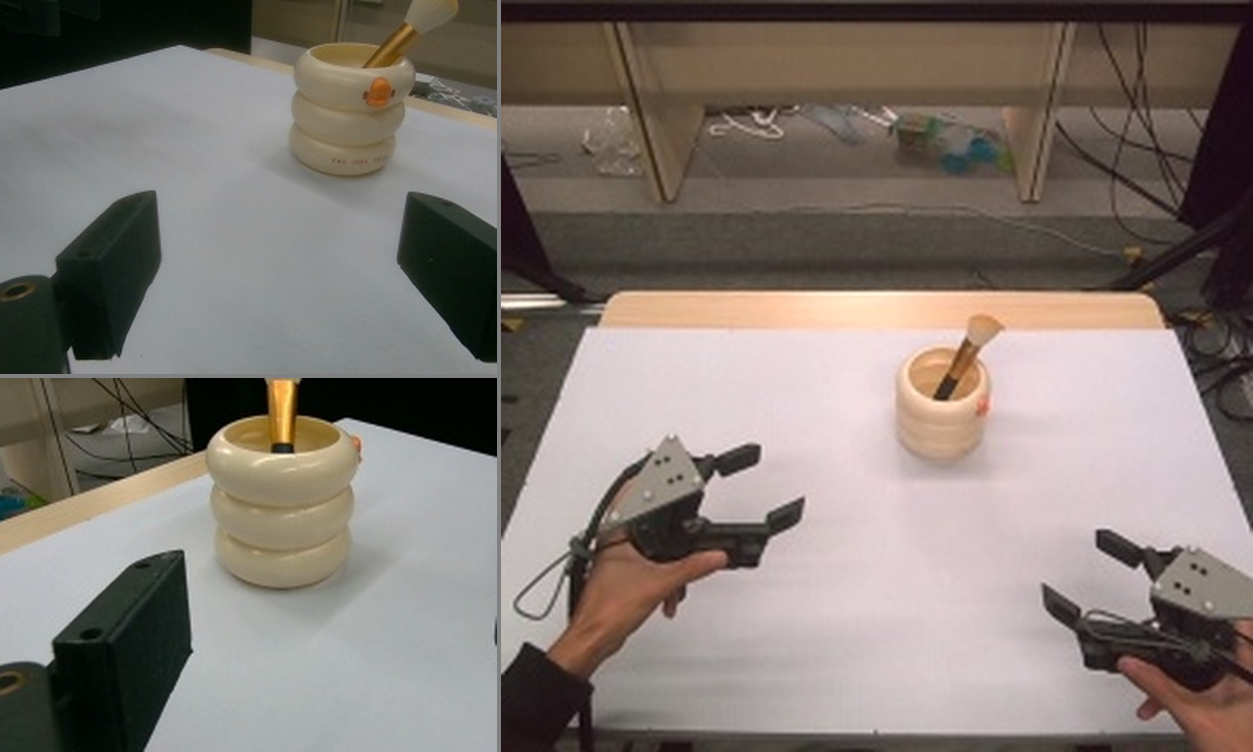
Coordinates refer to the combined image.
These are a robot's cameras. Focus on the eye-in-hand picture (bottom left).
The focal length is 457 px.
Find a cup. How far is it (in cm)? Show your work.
Location: (280, 505)
Opposite edges: (210, 502), (353, 502)
Span in the image = 353 - 210 = 143 px
True span ≈ 9.8 cm
Depth = focal length × true span / span in the image = 457 × 9.8 / 143 = 31.3 cm
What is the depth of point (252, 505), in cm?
29.4
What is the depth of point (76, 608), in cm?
30.5
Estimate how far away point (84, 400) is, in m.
1.611
